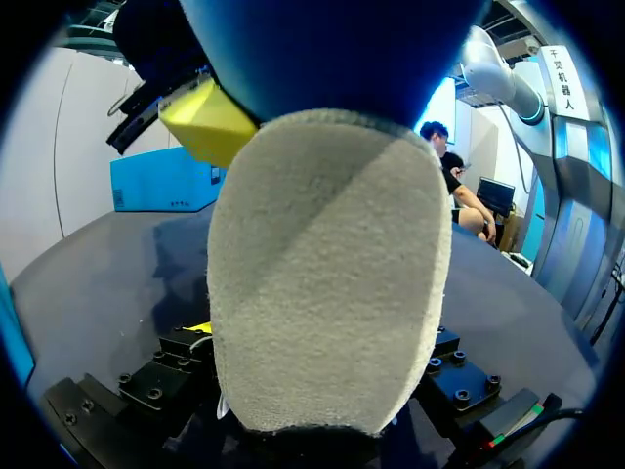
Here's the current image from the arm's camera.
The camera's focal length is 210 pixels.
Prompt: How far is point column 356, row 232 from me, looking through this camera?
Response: 0.037m.

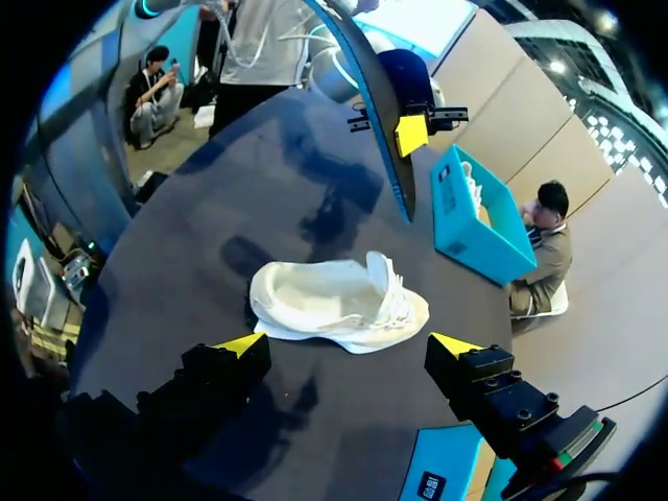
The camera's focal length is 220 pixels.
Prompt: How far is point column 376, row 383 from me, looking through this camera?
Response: 0.315m.

